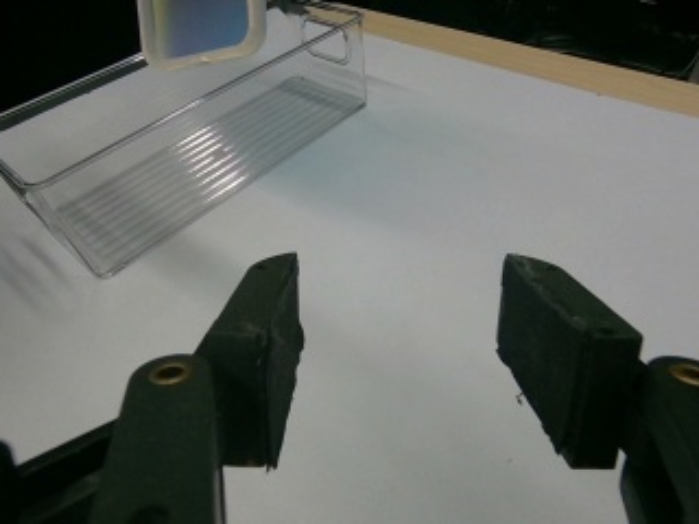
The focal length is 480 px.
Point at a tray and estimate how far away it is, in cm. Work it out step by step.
Pixel: (164, 169)
Edges: (28, 206), (361, 62)
Apparent size = sqrt((361 - 28)^2 + (206 - 62)^2) = 363 px
Actual size ≈ 25.6 cm
Distance = focal length * actual size / apparent size = 480 * 25.6 / 363 = 33.9 cm
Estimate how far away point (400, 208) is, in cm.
30.8
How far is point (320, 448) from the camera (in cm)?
20.7
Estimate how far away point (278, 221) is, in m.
0.309
